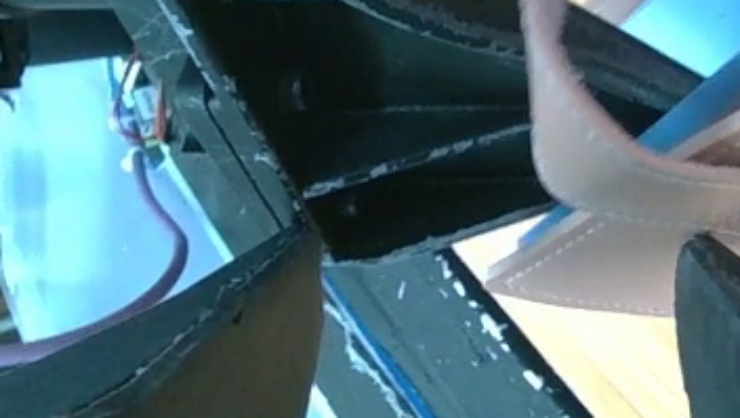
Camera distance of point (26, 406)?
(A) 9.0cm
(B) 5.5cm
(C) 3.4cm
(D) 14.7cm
(A)
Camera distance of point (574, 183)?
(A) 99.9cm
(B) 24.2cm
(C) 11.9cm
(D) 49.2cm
(C)
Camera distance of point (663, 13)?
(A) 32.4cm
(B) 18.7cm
(B)
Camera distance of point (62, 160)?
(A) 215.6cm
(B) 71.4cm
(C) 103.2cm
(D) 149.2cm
(B)
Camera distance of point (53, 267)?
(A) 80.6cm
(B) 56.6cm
(A)
